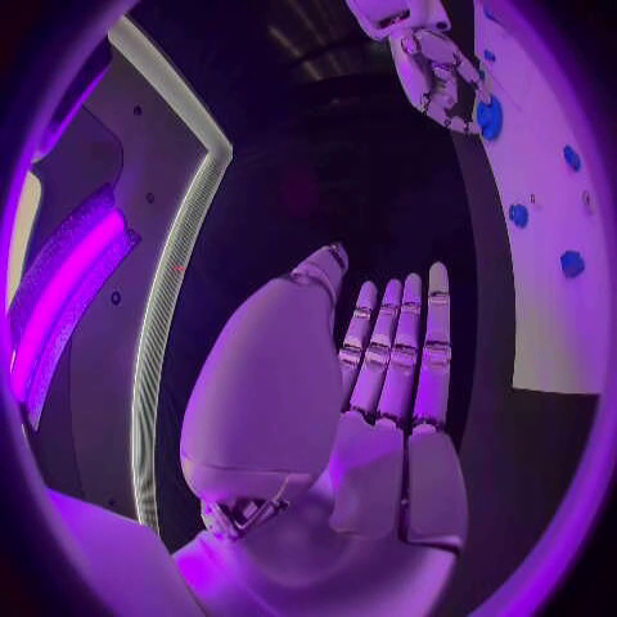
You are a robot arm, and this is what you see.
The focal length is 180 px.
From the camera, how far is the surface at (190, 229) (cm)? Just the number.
121.7
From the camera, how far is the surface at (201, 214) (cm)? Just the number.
126.6
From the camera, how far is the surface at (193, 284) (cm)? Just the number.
108.4
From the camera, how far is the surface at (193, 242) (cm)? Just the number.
123.2
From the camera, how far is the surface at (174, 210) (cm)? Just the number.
113.4
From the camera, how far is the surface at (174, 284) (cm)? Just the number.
113.7
